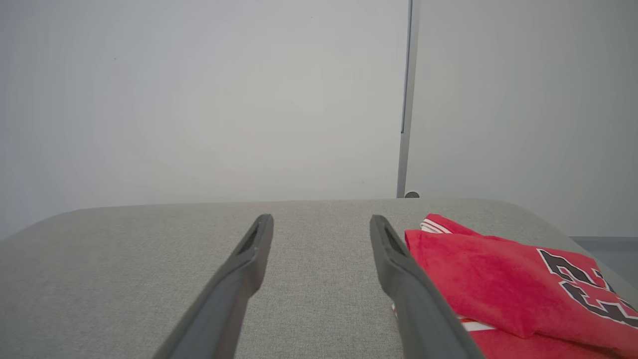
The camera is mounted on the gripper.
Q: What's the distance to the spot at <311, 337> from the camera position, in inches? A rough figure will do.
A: Close to 9 inches.
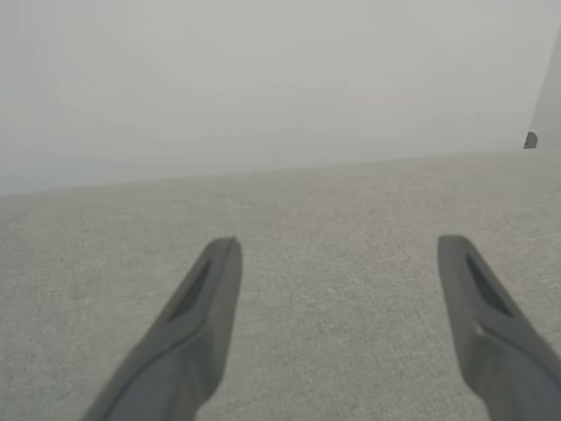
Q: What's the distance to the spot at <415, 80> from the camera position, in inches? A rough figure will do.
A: Close to 27 inches.
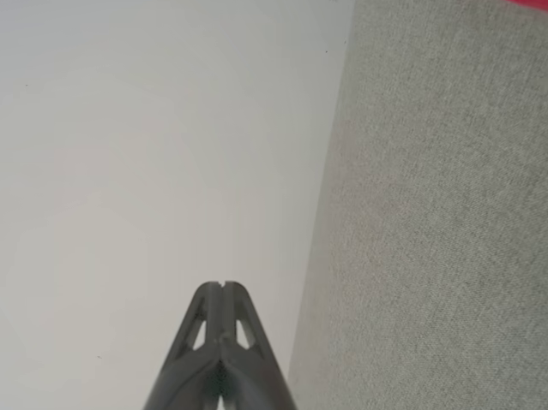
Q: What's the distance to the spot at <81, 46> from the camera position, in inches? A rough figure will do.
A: Close to 20 inches.
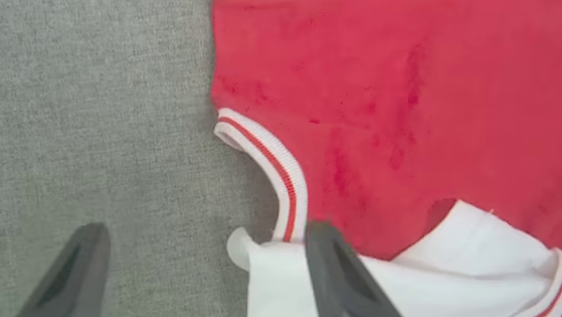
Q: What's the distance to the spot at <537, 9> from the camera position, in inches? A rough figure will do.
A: Close to 10 inches.
